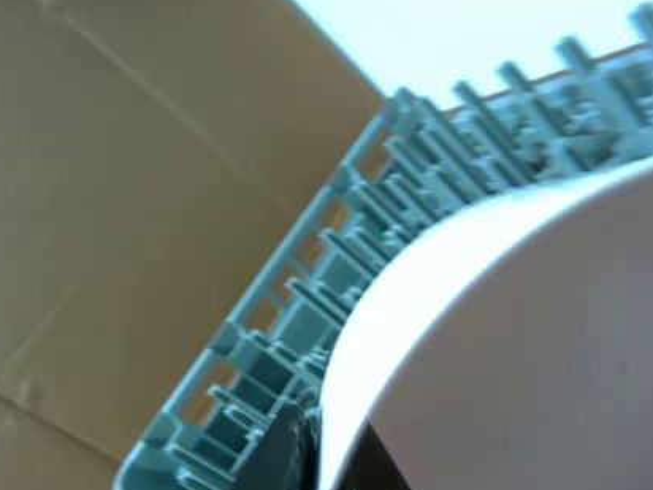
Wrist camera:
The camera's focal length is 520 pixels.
### Work out how far the spot at pixel [46, 19] is from the camera's viewpoint. Report lengths in millimetres.
Close to 562 millimetres.

### Work out how far the spot at pixel [363, 24] is from the camera's viewpoint. Report lengths in millimetres.
Close to 640 millimetres.

### Work out how far the spot at pixel [628, 329] is from the camera's viewpoint. Report lengths in millimetres.
Close to 139 millimetres.

### Work out how far the spot at pixel [244, 324] is from the camera's viewpoint. Report lengths in millimetres.
Close to 465 millimetres.

